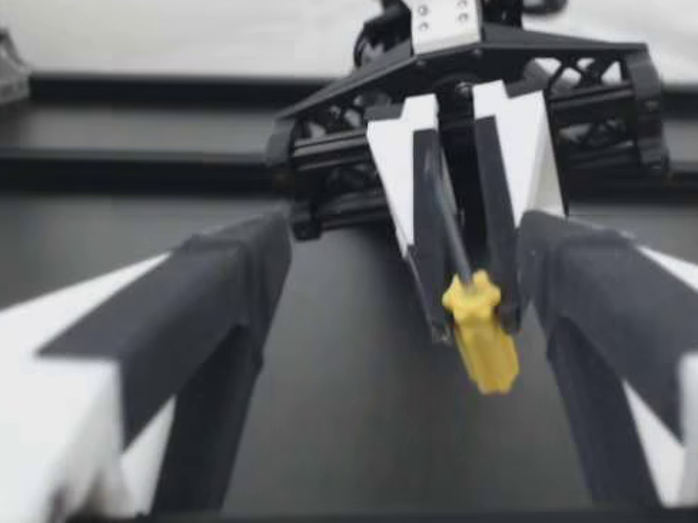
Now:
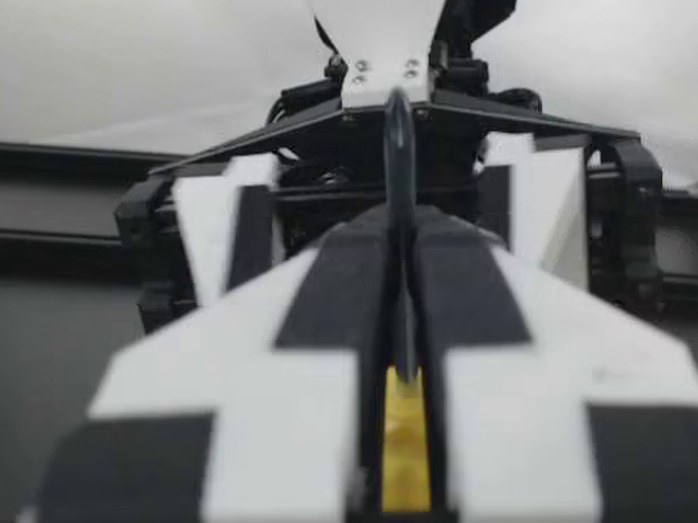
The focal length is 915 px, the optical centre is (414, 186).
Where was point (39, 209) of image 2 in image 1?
[111, 131]
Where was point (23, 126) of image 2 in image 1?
[88, 56]
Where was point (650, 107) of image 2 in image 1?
[685, 4]
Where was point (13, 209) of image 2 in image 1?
[87, 133]
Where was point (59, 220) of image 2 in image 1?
[130, 141]
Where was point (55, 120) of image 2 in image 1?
[117, 49]
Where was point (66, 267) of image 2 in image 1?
[141, 182]
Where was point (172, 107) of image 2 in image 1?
[225, 31]
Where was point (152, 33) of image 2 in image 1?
out of view
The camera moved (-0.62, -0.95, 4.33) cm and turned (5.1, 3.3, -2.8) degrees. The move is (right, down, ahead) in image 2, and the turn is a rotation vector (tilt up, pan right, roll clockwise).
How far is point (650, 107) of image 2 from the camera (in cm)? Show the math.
Match in image 1: (685, 4)
Lens distortion: small
Corrected for the turn = (685, 4) rotated by (-5.1, -3.3, 2.8) degrees = (632, 101)
Parallax in x = 632 − 650 = -18 px
Pixels from centre = 632 − 414 = 218 px
Depth = (focal length × move right − pixels from centre × move ahead) / parallax = (915 × (-0.62) − 218 × 4.33) / (-18) = (-567.3 − 943.94) / (-18) = -1511.24 / (-18) = 84.0 cm
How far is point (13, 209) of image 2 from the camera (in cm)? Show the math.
Match in image 1: (87, 133)
Lens distortion: small
Corrected for the turn = (87, 133) rotated by (-5.1, -3.3, 2.8) degrees = (28, 197)
Parallax in x = 28 − 13 = 15 px
Pixels from centre = 28 − 414 = -386 px
Depth = (focal length × move right − pixels from centre × move ahead) / parallax = (915 × (-0.62) − (-386) × 4.33) / 15 = (-567.3 − (-1671.38)) / 15 = 1104.08 / 15 = 73.6 cm
